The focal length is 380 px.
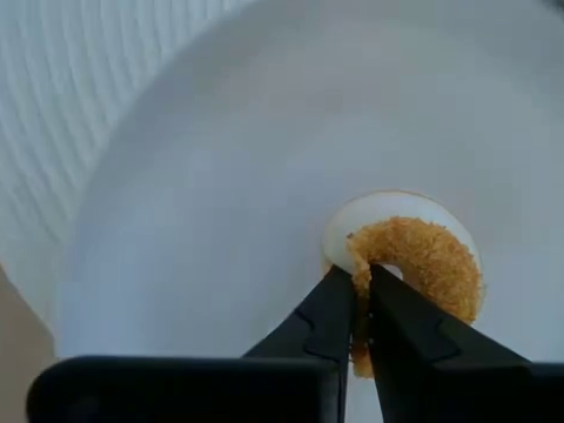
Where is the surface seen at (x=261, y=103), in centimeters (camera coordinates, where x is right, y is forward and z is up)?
(-0.6, 11.5, 3.2)

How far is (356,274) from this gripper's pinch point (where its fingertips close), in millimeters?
15

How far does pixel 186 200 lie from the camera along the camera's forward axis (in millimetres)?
115

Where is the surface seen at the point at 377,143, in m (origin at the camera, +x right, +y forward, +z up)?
(0.032, 0.125, 0.022)

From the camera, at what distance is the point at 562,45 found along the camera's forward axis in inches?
4.74

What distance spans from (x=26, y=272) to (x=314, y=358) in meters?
0.097

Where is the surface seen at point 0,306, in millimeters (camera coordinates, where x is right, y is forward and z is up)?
(-81, 114, -27)

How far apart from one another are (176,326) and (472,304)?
0.278 feet

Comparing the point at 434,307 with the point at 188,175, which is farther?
the point at 188,175

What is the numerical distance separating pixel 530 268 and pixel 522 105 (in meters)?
0.059

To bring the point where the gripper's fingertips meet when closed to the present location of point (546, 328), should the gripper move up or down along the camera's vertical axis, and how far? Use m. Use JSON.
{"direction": "down", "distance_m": 0.023}

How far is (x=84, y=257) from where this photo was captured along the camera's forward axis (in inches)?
4.49

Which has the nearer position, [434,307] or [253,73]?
[434,307]

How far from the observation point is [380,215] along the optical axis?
108 mm

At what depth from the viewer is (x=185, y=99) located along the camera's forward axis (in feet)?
0.389

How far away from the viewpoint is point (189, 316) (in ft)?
0.369

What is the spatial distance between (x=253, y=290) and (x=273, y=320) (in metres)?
0.012

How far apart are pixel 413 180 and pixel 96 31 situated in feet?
0.355

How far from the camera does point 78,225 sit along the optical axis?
0.114 metres

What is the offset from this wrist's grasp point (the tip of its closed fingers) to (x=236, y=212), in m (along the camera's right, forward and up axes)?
(-0.031, 0.008, 0.020)

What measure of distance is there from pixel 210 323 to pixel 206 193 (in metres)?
0.039

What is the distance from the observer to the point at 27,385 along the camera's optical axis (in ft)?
0.377

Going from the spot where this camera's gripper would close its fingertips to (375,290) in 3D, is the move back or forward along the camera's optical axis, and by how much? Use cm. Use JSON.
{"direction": "back", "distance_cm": 2.5}

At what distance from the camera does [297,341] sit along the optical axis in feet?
0.205
